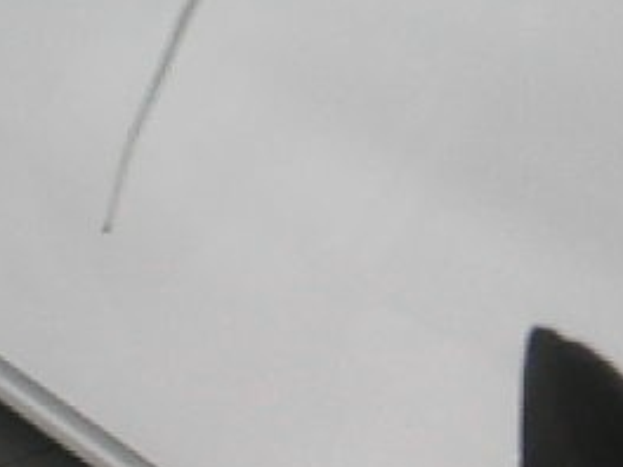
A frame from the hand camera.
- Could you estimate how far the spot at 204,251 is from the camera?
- 44 centimeters.
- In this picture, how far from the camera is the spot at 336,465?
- 43 centimeters.
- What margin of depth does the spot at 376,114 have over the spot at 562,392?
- 28 centimeters.
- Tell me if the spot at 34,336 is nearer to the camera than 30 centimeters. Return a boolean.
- False
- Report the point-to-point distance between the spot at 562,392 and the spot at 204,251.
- 33 centimeters.
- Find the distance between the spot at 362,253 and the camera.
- 40 centimeters.
